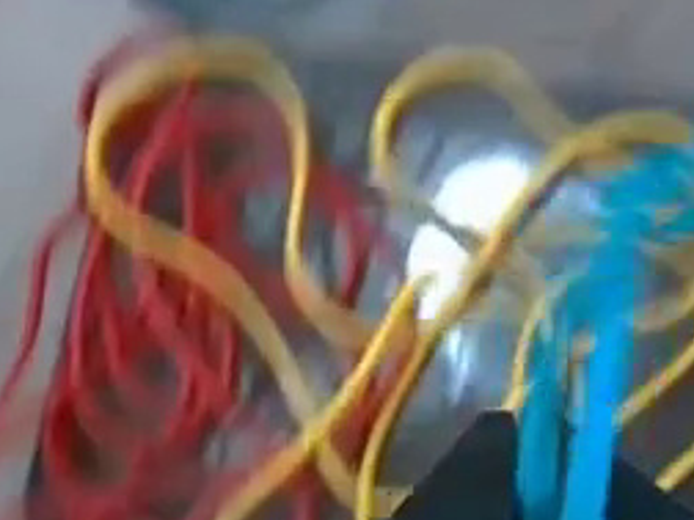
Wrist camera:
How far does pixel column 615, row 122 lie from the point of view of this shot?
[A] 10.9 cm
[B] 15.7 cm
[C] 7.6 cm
B
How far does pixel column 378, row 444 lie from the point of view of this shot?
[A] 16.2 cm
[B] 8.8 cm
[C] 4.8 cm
A
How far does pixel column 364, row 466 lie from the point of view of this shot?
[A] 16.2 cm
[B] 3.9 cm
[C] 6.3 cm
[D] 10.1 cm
A
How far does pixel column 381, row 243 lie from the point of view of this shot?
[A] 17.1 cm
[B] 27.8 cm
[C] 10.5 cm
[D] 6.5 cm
A
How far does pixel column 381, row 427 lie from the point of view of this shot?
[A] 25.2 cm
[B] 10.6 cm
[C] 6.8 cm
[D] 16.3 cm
D
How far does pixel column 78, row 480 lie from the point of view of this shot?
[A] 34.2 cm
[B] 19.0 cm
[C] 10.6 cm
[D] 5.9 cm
B
